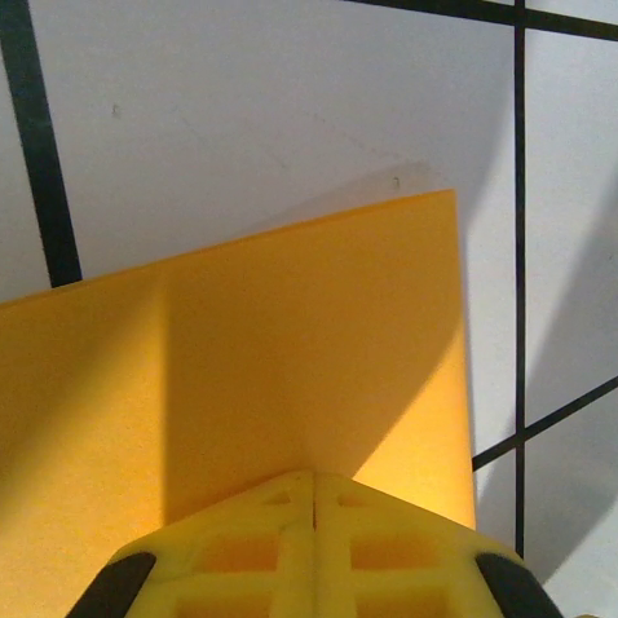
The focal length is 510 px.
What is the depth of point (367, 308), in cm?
9.5
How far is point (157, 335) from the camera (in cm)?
7.3
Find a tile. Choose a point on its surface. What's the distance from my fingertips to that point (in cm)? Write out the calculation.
Where the fingertips would meet: pixel (307, 499), depth ≈ 9.4 cm
Tile: pixel (610, 106), depth ≈ 13.6 cm
Forward = object depth - fingertip depth = 13.6 - 9.4 = 4.2 cm
Right of the fingertips ≈ 8.2 cm
Down from the fingertips ≈ -9.0 cm
Straight-line distance = sqrt(forward^2 + right^2 + down^2) = sqrt(4.2^2 + 8.2^2 + (-9.0)^2) = 12.9 cm
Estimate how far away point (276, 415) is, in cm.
8.7
